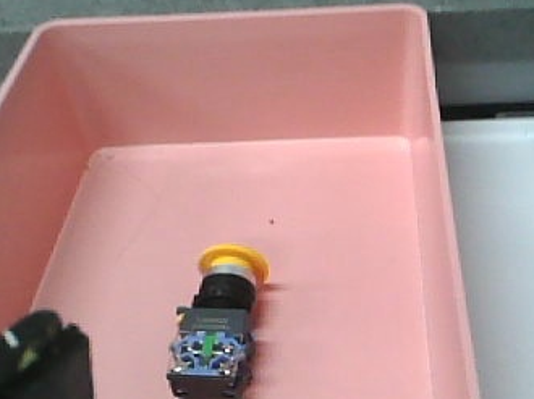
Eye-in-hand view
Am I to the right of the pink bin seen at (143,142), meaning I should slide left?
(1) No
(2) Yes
(2)
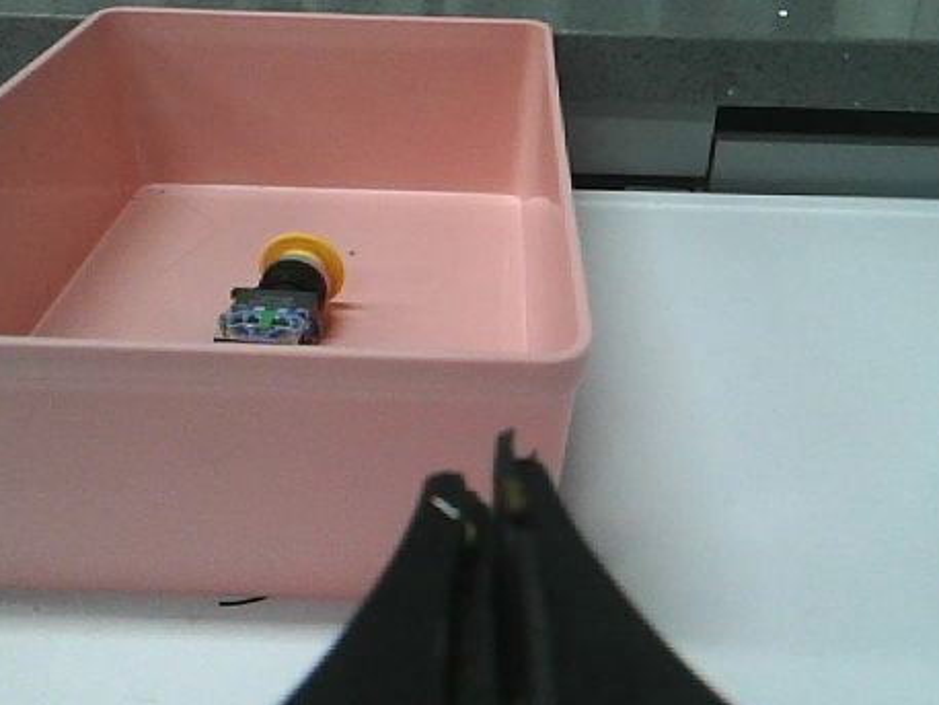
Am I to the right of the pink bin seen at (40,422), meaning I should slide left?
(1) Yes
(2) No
(1)
